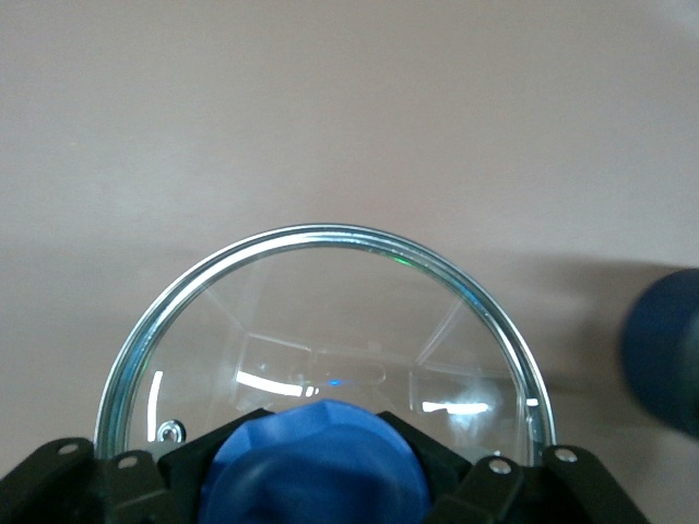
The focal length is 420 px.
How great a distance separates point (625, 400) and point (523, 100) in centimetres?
30.6

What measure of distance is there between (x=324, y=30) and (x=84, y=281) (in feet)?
1.04

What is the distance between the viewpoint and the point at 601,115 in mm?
402

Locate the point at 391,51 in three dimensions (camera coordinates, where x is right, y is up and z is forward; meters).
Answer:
(0.036, 0.200, 0.391)

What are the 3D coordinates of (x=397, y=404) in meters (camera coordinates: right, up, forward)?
(0.038, -0.119, 0.365)

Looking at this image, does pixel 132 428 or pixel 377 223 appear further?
pixel 377 223

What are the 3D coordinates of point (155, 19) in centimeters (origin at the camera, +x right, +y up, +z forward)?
(-17.9, 22.5, 38.0)

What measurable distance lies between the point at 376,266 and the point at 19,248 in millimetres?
323

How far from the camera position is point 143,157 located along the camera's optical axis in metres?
0.38

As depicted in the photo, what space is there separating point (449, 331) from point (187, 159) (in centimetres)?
28.4

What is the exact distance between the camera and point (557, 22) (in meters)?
0.40

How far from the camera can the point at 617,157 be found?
0.40 m

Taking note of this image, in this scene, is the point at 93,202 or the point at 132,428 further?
the point at 93,202

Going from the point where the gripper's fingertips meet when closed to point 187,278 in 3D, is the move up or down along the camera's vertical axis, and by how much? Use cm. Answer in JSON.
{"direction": "up", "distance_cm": 5.7}

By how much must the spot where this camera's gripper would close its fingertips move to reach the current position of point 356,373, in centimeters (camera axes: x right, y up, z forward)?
(1.4, -3.3, 21.3)

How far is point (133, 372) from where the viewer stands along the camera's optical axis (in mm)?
176

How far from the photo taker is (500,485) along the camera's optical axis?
0.10 m

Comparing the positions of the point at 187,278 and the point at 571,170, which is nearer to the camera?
the point at 187,278

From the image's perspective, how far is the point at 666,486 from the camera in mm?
412

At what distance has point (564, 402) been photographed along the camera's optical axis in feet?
1.33

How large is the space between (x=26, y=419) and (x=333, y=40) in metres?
0.45

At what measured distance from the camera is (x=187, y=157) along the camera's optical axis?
0.39 m

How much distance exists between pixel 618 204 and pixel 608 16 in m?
0.18

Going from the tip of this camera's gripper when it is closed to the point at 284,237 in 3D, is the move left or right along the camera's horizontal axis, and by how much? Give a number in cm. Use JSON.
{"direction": "left", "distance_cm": 1.9}

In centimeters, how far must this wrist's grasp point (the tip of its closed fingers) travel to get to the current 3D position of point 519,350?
8.5
